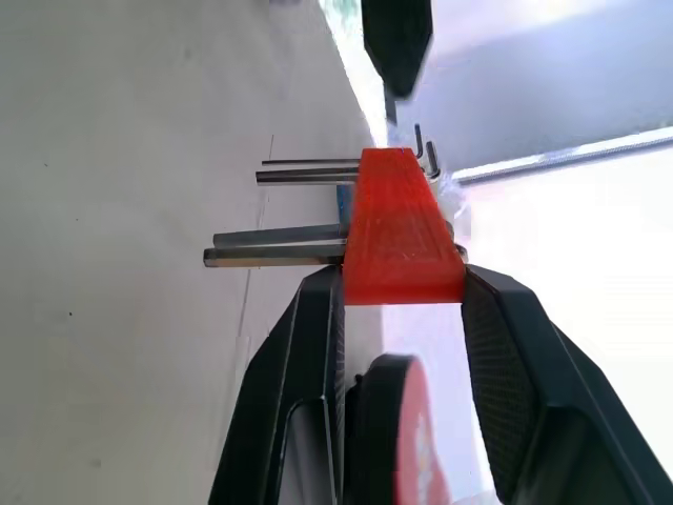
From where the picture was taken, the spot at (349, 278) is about 9.3 cm away.
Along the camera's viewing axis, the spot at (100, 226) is 15.0 cm out.
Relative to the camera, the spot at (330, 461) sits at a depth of 6.5 cm.
